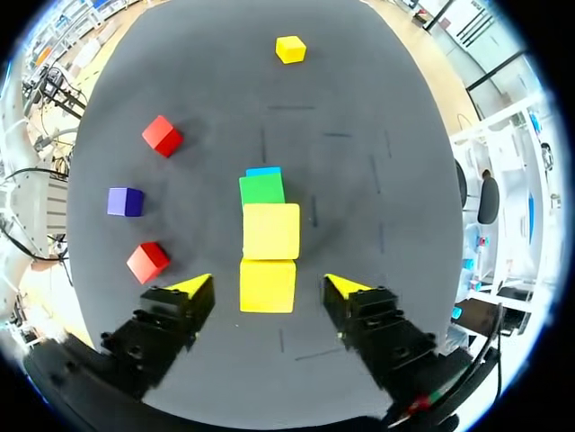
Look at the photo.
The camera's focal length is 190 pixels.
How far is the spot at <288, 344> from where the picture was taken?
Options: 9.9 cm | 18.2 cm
18.2 cm
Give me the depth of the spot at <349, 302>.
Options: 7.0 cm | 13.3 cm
7.0 cm
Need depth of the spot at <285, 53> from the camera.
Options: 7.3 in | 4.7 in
7.3 in
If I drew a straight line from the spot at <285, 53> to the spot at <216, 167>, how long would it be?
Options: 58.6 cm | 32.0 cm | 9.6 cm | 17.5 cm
17.5 cm
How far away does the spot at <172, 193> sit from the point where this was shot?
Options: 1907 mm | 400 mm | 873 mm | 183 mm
183 mm
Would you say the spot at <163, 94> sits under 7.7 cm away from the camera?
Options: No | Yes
No
